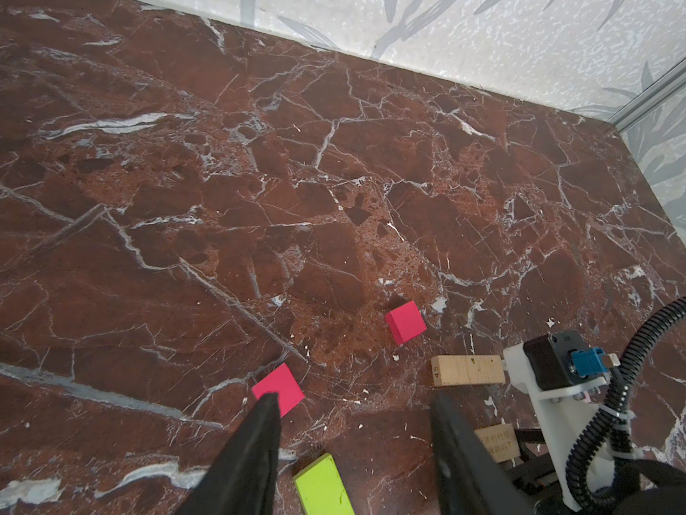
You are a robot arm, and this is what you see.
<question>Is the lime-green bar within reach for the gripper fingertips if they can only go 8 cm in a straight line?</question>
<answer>No</answer>
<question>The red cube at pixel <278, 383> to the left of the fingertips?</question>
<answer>Yes</answer>
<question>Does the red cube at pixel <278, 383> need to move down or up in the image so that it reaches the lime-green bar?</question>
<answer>Down</answer>
